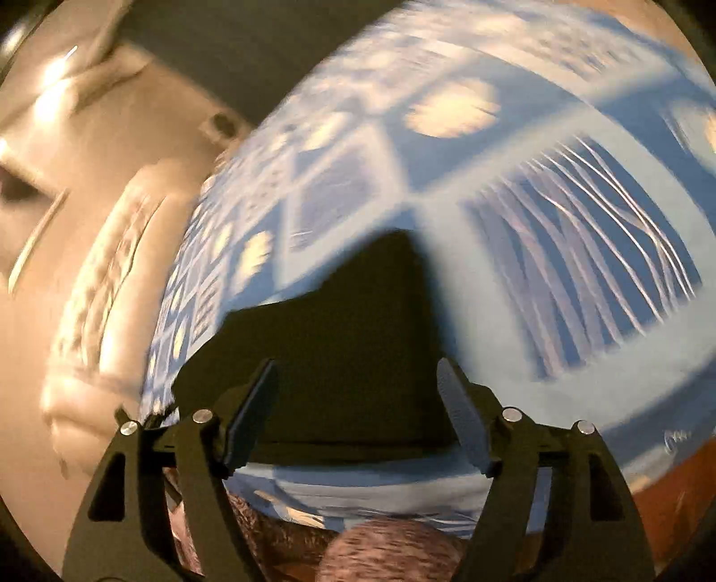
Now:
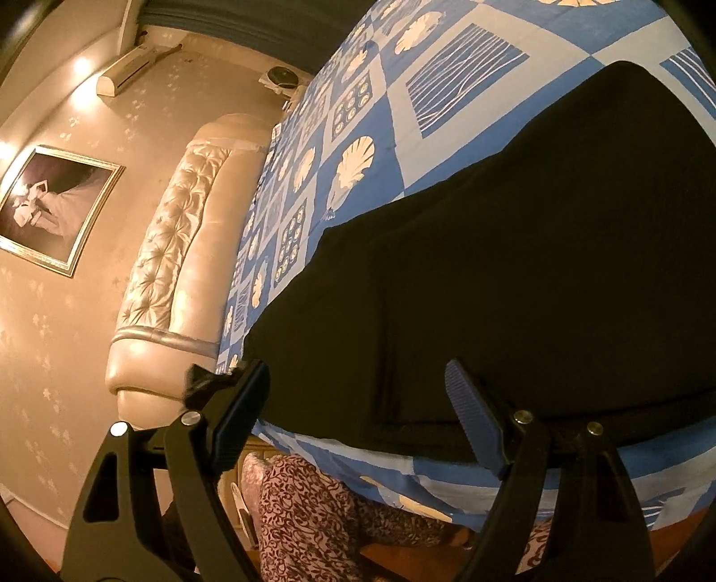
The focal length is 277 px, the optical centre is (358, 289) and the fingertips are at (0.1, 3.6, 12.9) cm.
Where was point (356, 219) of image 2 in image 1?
[249, 309]
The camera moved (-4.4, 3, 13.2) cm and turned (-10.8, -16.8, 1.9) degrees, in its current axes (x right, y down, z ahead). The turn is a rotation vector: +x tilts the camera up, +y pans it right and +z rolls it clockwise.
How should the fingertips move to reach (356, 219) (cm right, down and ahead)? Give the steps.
Same point in image 1: (249, 309)
Lens distortion: too large to triangulate
Depth: about 28.4 cm
Right of the camera = (x - centre x) * depth / focal length = (356 - 358) * 28.4 / 277 = -0.2 cm
Down from the camera = (y - centre y) * depth / focal length = (219 - 289) * 28.4 / 277 = -7.2 cm
Offset = (right, down, depth) - fingertips = (-0.2, -7.2, 28.4) - (0.1, 3.6, 12.9) = (-0.3, -10.8, 15.5) cm
If I closed now, would that point be between the fingertips? no
